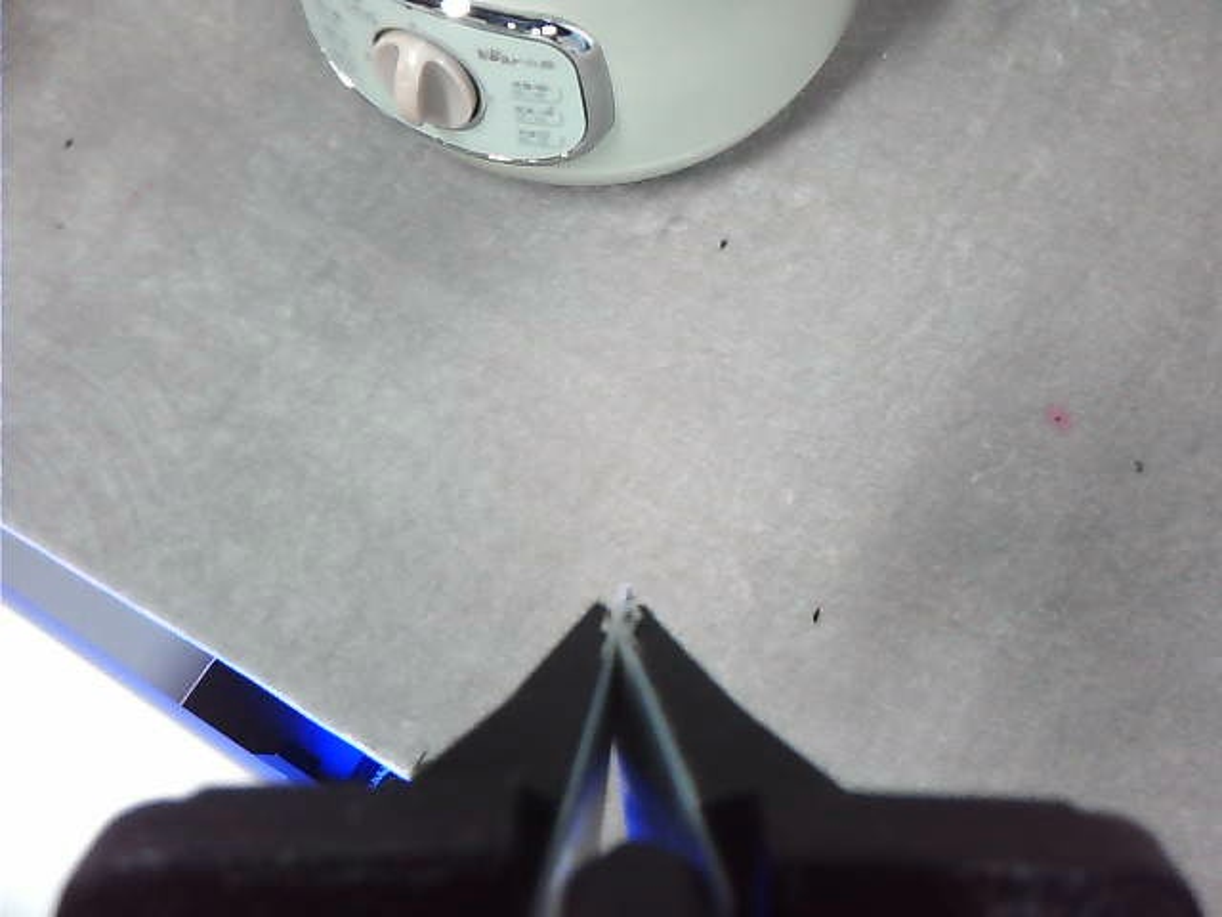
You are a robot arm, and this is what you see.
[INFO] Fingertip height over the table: 0.221 m
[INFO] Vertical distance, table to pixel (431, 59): 0.099 m
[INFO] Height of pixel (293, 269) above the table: 0.000 m
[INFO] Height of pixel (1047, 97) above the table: 0.000 m
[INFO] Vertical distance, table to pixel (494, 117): 0.073 m
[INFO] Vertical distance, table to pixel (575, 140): 0.066 m
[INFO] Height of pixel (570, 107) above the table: 0.082 m
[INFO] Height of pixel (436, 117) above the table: 0.073 m
